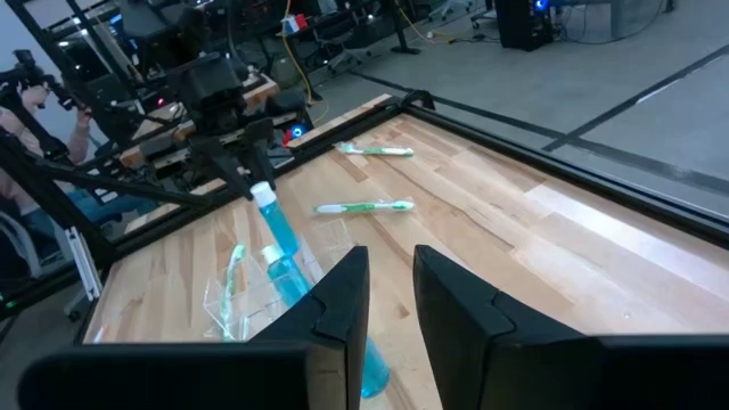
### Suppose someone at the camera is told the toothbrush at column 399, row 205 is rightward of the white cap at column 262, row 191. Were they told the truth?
Yes.

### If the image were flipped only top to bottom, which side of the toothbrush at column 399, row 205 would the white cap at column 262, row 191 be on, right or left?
Left.

